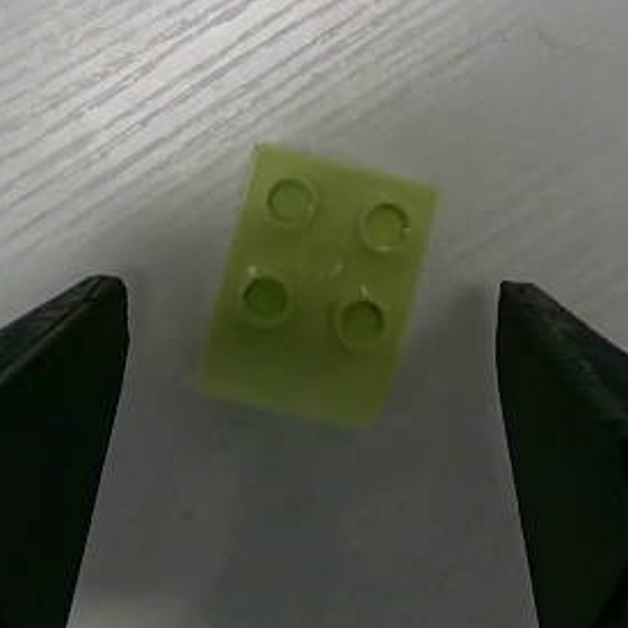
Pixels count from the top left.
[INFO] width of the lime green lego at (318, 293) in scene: 3 cm
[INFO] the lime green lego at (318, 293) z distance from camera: 15 cm
